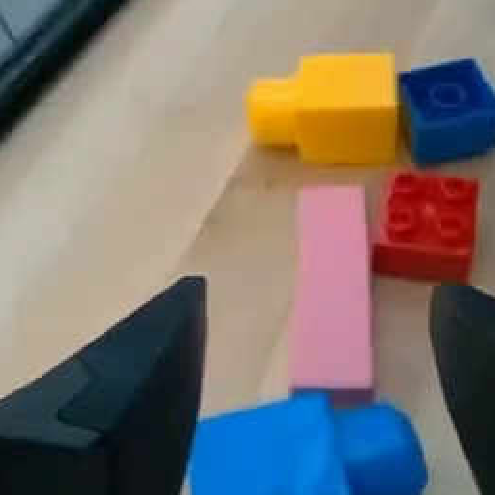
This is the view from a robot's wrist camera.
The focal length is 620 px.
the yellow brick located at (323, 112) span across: 56 mm
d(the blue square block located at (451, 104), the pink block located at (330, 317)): 102 mm
